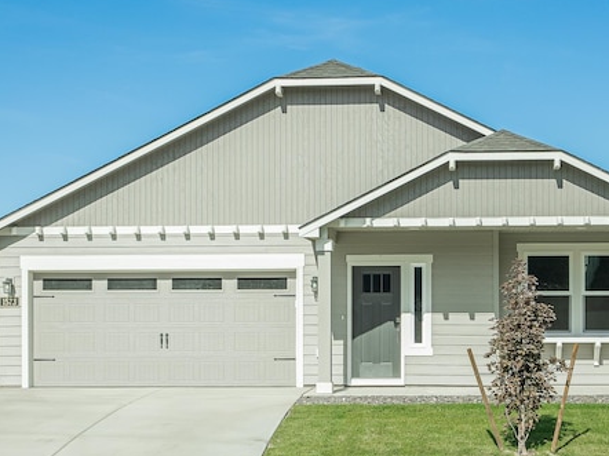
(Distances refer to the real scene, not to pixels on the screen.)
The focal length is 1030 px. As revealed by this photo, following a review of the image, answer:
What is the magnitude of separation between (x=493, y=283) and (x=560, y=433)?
5252 millimetres

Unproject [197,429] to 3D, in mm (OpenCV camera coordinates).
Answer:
(-1633, 3077, 15680)

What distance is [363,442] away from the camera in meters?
14.3

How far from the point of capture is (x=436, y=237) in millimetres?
19710

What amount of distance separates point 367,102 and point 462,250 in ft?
12.2

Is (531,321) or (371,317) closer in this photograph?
(531,321)

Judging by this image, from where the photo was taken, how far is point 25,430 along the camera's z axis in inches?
621

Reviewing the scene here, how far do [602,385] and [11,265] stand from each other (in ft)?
39.0

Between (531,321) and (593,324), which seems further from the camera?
(593,324)

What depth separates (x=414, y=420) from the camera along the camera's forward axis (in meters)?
15.5

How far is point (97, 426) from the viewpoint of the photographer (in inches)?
628

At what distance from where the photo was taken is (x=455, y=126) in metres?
20.9

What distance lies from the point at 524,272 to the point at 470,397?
14.7 feet

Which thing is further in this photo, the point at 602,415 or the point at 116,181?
the point at 116,181

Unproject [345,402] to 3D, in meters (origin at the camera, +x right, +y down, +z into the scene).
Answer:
(0.69, 2.96, 17.26)

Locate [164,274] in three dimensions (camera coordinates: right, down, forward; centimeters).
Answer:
(-278, 93, 2054)

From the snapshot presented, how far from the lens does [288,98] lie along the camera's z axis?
2105 cm

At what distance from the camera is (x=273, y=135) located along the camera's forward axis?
2098 centimetres

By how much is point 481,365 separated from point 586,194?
12.5 feet

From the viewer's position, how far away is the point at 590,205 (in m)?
18.3

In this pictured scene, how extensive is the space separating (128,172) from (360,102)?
490 cm
